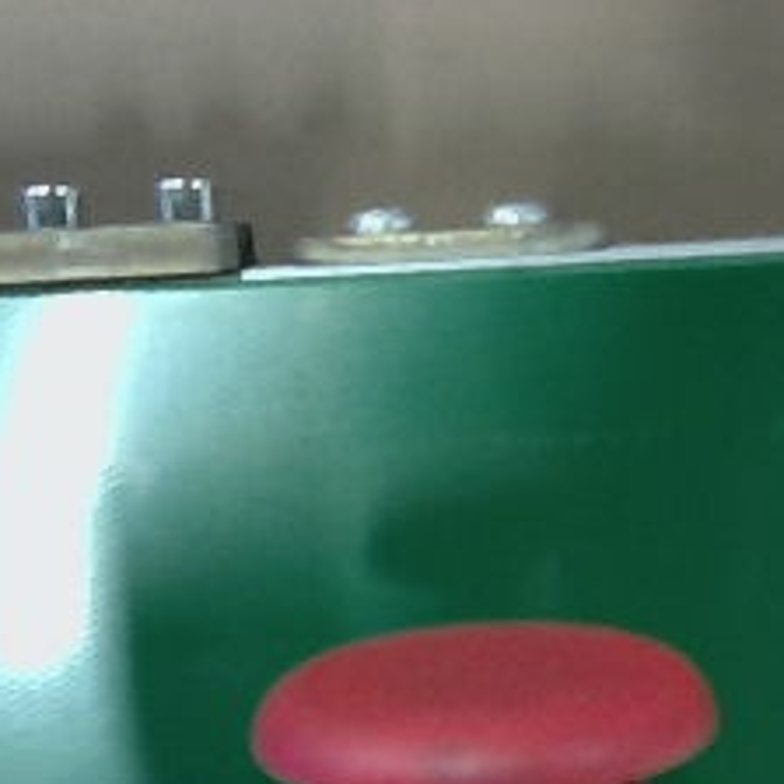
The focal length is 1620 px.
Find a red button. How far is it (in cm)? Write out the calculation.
Position in the image: (484, 726)
Opposite edges: (257, 713), (716, 724)
Size in pixels = √((716 - 257)² + (724 - 713)²) = 459 px
True size ≈ 4.0 cm
Distance = focal length × true size / size in pixels = 1620 × 4.0 / 459 = 14.1 cm
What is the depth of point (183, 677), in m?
0.18
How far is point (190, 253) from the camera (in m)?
0.17
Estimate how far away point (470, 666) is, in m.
0.14
